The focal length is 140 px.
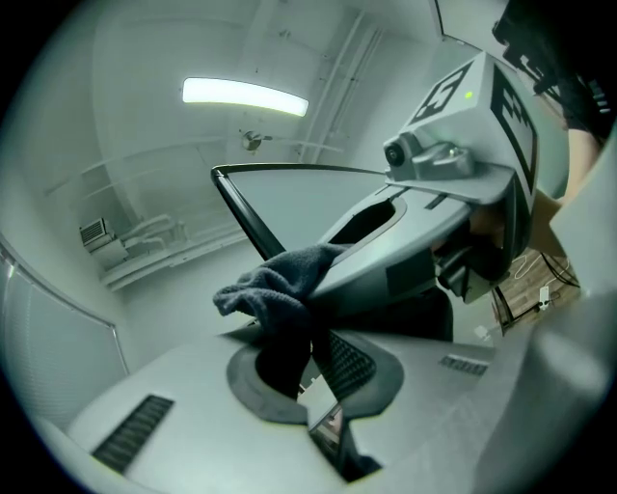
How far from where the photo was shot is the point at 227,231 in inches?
66.28

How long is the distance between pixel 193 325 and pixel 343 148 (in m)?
3.35

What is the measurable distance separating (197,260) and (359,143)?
3.01m

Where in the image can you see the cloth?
[280, 289]

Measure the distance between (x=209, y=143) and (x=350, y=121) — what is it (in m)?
2.15

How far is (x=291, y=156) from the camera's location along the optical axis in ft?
7.23

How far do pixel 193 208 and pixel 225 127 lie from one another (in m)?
1.11

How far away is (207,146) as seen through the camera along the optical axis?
1.29 m

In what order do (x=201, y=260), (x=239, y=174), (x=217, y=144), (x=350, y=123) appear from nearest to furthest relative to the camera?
(x=239, y=174), (x=217, y=144), (x=201, y=260), (x=350, y=123)

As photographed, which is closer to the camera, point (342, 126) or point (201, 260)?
point (201, 260)

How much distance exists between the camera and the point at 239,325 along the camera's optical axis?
1454 mm

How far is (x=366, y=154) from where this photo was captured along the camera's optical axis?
81.14 inches

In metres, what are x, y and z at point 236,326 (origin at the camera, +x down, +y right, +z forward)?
(0.900, -0.820, 1.434)

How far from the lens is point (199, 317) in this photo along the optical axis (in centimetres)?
129.4

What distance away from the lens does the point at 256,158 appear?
183.6cm

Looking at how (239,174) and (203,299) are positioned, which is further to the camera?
(203,299)

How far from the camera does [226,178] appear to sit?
0.524 feet

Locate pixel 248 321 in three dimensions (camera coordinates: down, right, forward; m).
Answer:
(0.871, -0.710, 1.522)
